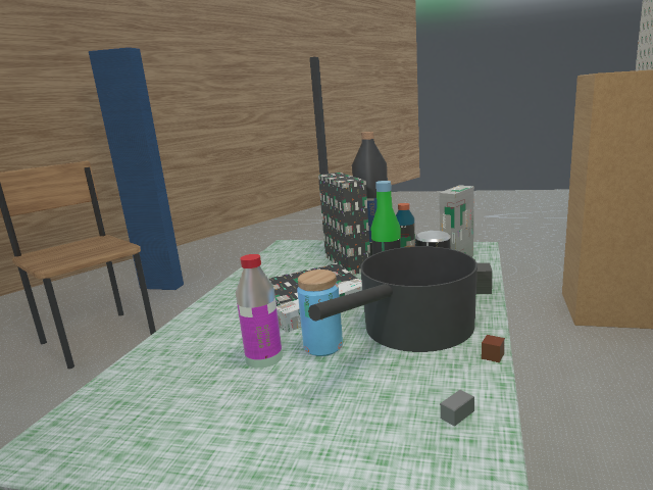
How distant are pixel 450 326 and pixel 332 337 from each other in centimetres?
19.0

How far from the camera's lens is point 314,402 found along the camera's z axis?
65.9 cm

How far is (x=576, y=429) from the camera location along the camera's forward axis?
1.50 m

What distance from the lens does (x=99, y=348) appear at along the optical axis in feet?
7.85

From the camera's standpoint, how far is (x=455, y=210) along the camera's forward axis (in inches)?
41.59

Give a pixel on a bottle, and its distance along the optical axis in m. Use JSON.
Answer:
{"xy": [258, 314], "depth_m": 0.733}

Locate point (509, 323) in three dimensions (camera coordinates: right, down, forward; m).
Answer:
(0.884, 0.377, 2.230)

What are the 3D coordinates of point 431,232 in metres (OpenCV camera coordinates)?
(0.225, -0.027, 1.006)

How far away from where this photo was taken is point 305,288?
0.74m

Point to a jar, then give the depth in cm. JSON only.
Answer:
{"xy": [324, 330], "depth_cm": 75.5}

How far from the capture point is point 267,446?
586 mm

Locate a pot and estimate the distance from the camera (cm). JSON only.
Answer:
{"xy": [413, 306], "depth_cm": 73.2}

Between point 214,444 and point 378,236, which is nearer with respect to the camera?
point 214,444

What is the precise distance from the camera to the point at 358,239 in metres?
1.09

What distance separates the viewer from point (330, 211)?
3.788 ft

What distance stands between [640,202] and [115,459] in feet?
6.86

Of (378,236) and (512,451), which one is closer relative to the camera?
(512,451)

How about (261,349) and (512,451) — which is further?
(261,349)

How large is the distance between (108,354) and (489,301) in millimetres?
1985

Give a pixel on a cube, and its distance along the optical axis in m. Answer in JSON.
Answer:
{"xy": [493, 348], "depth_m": 0.702}

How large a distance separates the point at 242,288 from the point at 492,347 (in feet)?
1.27
